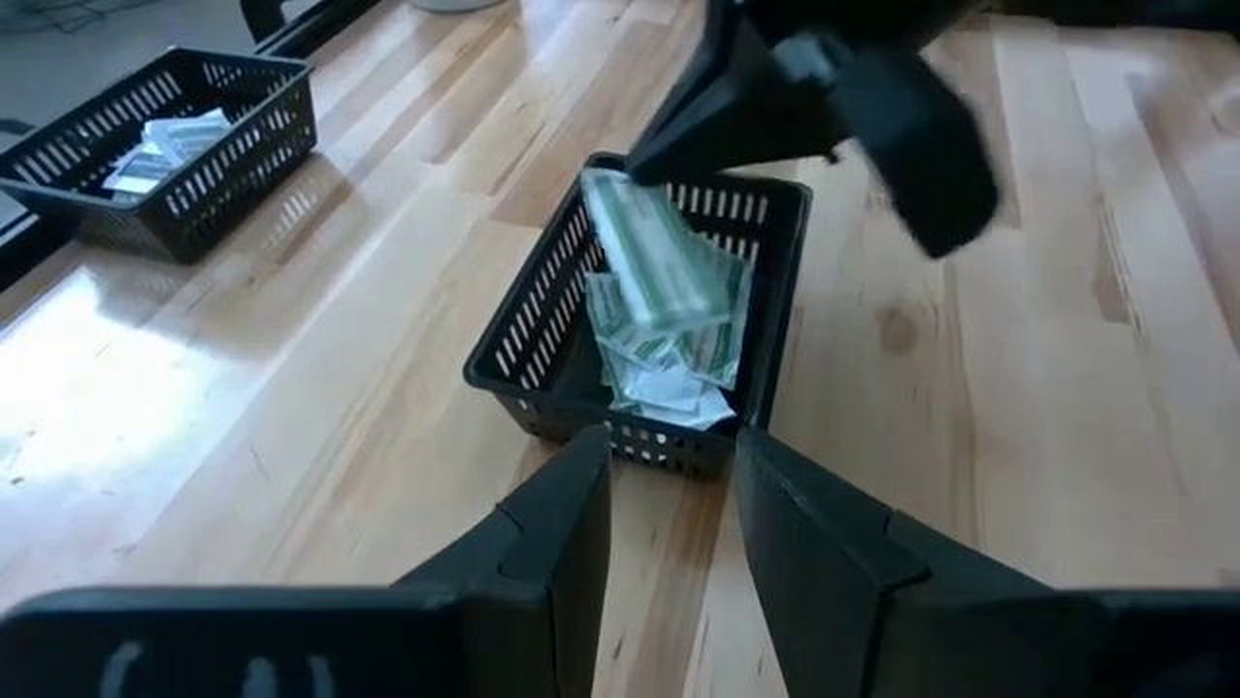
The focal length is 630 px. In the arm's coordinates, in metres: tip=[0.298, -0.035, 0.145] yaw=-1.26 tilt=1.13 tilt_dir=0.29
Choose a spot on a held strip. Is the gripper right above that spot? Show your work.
Held strip: at (634, 231)
Spot straight below the gripper: below the picture
Error right in the picture ≈ -0.004 m
Error up in the picture ≈ 0.150 m
Picture right, in the arm's axes = (cos(yaw), sin(yaw)) = (cos(-1.26), sin(-1.26)) = (0.306, -0.952)
Picture up, in the arm's axes = (-sin(yaw), cos(yaw)) = (0.952, 0.306)
Move = error right × picture right + error up × picture up = -0.004 × (0.306, -0.952) + 0.150 × (0.952, 0.306) = (0.142, 0.050) m
New position = tip + move = (0.298, -0.035) + (0.142, 0.050) = (0.440, 0.015) m
Length of the move = √(0.142² + 0.050²) = 0.151 m
Lined up (within 0.02 m)? 0.151 ≥ 0.02, so no
